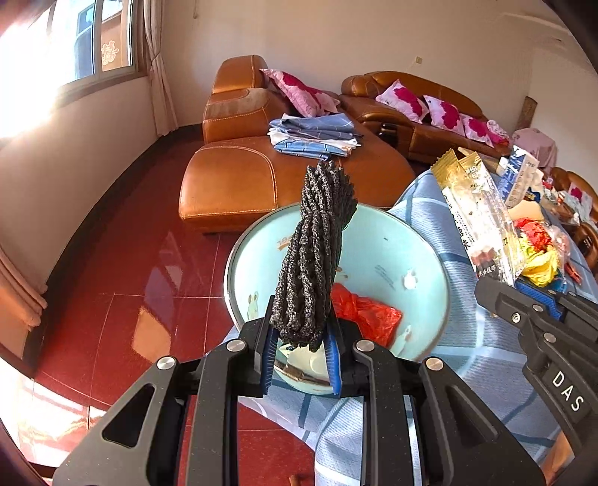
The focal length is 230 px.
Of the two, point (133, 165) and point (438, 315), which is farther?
point (133, 165)

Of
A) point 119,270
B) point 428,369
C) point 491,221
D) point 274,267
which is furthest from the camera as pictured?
point 119,270

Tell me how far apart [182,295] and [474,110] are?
3.453 metres

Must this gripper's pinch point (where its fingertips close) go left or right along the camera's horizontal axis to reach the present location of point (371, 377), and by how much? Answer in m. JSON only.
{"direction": "right", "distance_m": 0.023}

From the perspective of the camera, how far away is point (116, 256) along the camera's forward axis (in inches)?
37.41

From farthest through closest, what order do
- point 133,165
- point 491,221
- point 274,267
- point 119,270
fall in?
point 133,165, point 119,270, point 274,267, point 491,221

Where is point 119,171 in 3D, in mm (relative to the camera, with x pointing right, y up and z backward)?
(-1446, 602, -1369)

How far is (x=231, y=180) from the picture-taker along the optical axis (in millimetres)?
788

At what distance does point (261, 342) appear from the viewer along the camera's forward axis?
0.081m

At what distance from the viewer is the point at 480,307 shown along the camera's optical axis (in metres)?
0.161

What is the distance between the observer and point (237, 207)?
76.7 cm

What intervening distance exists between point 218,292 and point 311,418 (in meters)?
0.680

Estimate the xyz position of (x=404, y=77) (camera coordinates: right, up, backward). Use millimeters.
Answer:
(1138, 1826, -1818)

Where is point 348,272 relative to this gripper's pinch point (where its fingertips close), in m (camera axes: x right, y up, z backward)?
(0.077, -0.007, -0.223)

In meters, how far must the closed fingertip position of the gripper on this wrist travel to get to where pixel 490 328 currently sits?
0.176

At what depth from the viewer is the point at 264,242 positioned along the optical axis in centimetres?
26.2

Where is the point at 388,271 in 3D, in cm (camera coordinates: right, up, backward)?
(12.3, -3.6, -30.1)

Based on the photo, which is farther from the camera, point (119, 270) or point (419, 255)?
point (119, 270)

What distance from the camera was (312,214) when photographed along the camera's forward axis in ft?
0.443

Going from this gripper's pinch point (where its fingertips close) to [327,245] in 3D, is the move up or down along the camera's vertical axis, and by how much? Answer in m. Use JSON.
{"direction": "up", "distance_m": 0.035}

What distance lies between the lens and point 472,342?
0.158 m

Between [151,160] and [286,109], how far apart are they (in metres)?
1.447

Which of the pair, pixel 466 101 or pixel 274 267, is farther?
pixel 466 101

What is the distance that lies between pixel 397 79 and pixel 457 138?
0.873m

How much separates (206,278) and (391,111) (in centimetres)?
180.8

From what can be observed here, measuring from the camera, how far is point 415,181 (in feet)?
1.199

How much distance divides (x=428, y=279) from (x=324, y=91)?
2418 mm
